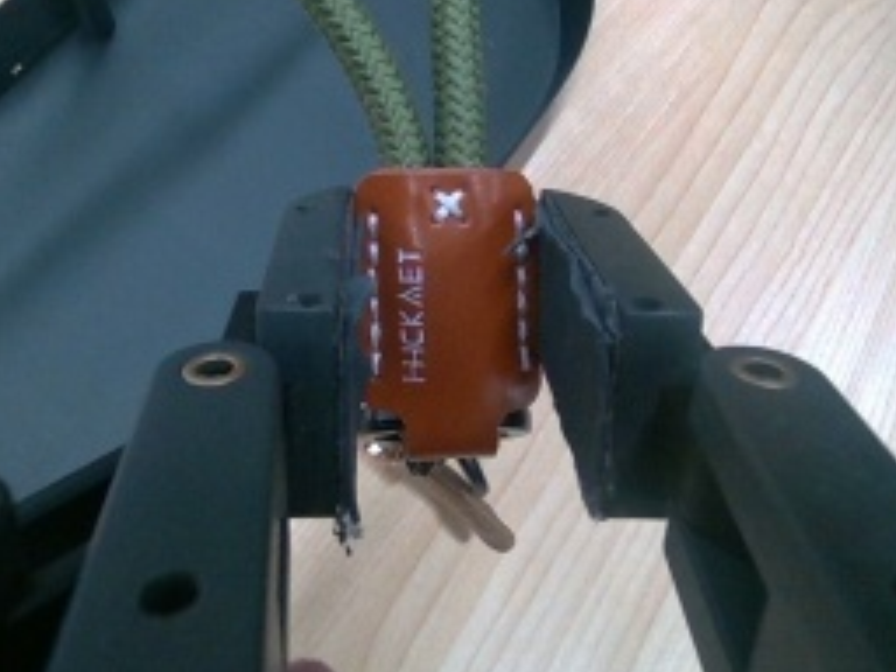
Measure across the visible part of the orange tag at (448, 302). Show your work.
Real size ~ 3.8 cm
Opposite edges: (443, 170), (455, 457)
Size in pixels = sqrt((455 - 443)**2 + (457 - 170)**2) = 287 px
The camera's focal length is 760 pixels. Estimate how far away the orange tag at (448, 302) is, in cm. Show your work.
Depth = focal length * real size / size in pixels = 760 * 3.8 / 287 = 10.1 cm
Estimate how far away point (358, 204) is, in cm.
10.3
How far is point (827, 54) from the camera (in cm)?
31.4
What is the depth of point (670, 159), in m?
0.290
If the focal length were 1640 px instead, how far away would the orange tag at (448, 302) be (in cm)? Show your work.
Depth = focal length * real size / size in pixels = 1640 * 3.8 / 287 = 21.7 cm
